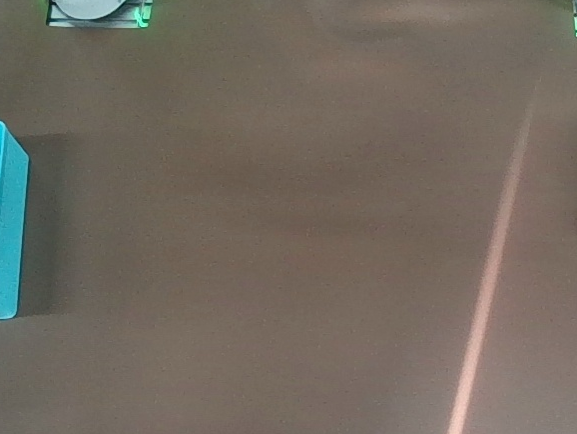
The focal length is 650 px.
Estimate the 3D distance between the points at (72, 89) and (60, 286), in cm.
37.9
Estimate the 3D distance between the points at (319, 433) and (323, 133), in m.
0.521
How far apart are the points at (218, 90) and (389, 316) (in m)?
0.525
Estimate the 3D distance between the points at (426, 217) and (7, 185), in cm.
70.4
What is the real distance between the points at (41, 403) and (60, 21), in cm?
72.5
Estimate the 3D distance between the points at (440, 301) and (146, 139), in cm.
59.8
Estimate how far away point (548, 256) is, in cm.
110.4
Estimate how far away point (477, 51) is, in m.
1.229
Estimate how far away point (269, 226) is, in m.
1.120
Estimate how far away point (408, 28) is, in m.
1.235
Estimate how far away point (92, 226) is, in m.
1.119
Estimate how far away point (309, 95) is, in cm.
120.1
